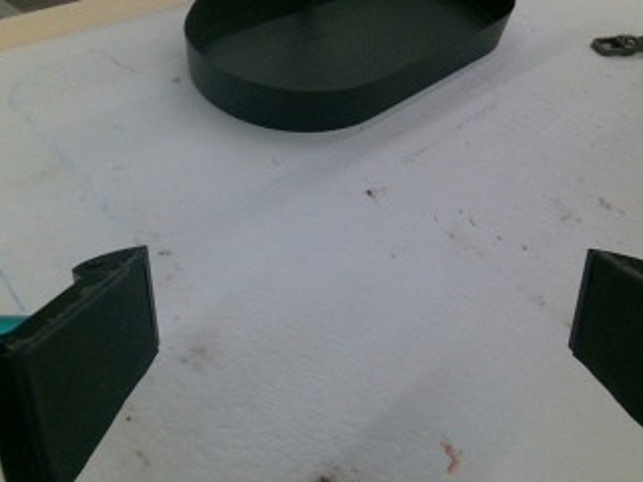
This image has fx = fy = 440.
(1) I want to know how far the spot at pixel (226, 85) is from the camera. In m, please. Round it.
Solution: Roughly 0.26 m
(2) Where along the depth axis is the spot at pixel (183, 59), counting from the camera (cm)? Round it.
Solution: Roughly 31 cm
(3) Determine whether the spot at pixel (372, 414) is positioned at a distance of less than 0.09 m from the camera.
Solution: No
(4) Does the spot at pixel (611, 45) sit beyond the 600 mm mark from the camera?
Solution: No
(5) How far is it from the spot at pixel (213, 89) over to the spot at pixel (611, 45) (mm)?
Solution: Roughly 367 mm
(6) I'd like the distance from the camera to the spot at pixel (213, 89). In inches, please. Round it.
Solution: Roughly 11 in
